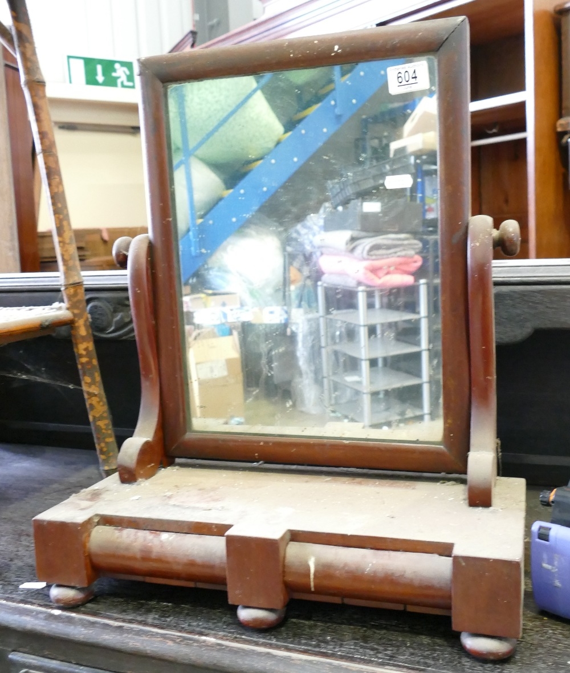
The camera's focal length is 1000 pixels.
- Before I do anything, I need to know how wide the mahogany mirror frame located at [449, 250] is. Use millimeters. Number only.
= 347
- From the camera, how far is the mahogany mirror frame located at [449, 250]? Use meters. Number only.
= 1.058
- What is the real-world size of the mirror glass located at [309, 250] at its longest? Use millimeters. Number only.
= 417
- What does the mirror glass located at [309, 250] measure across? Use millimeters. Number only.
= 294
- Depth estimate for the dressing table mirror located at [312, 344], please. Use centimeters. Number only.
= 114.8
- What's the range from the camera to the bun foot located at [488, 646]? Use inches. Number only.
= 35.9
